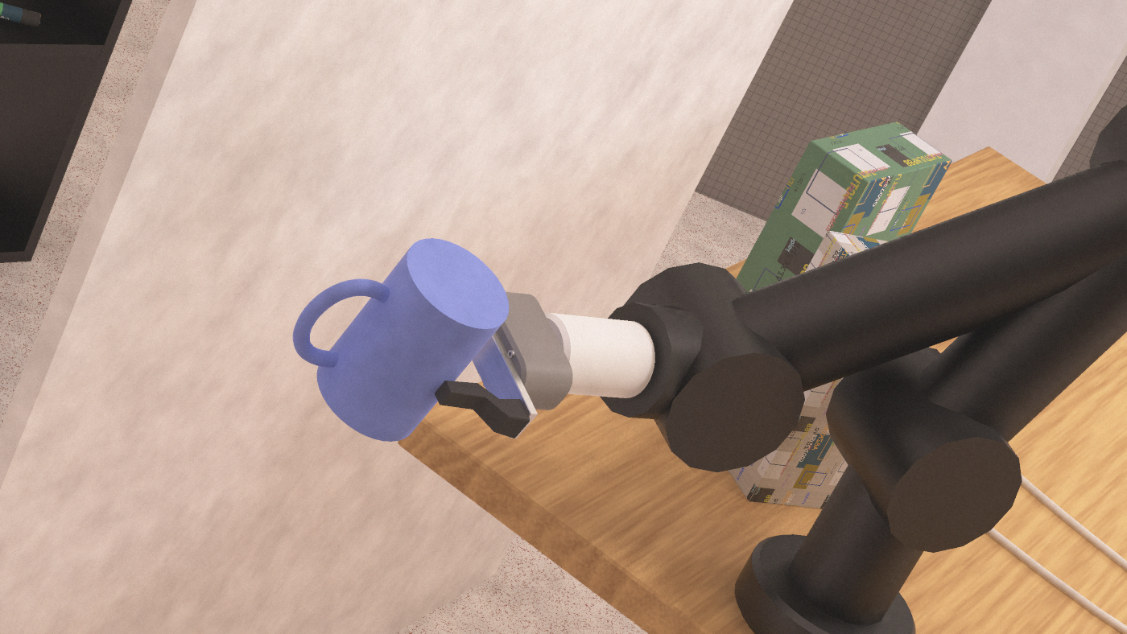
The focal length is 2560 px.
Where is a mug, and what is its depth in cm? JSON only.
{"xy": [404, 337], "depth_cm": 147.8}
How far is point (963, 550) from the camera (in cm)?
196.4
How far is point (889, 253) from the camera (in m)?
1.649
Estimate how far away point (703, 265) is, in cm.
170.1
